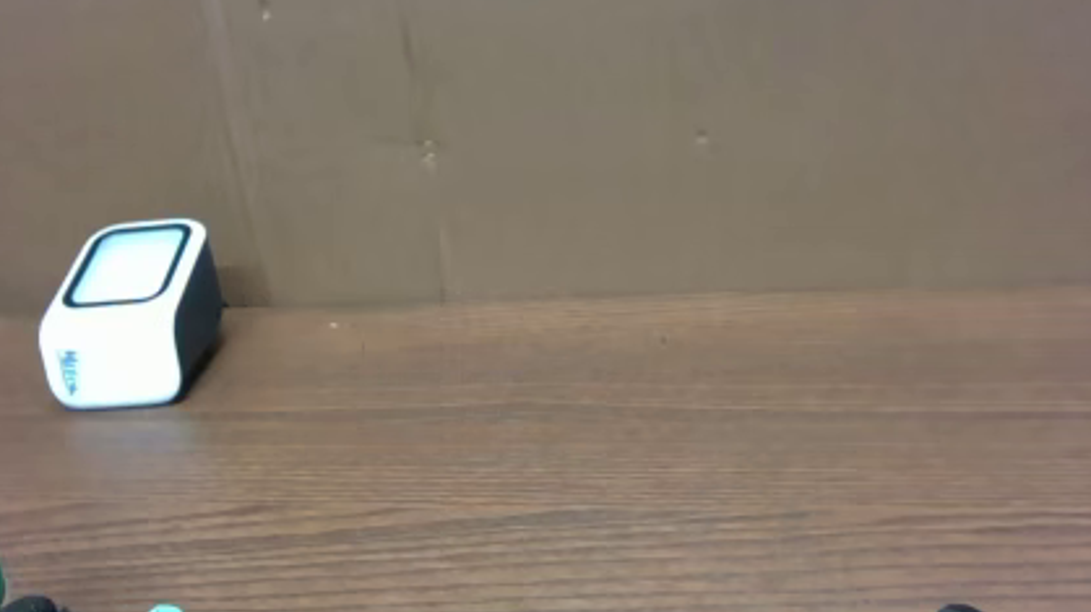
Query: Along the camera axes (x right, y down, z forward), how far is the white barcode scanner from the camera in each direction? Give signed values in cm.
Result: (-24.6, 0.0, 53.1)
